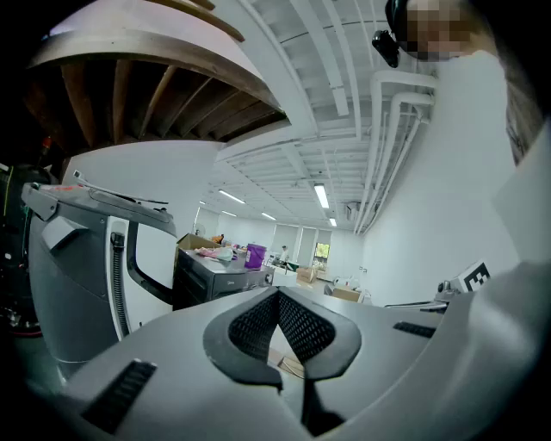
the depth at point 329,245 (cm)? About 449 cm
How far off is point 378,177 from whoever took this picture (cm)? About 149 cm
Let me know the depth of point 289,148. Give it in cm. About 178 cm
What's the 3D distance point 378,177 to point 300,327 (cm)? About 215 cm
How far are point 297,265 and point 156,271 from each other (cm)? About 449 cm
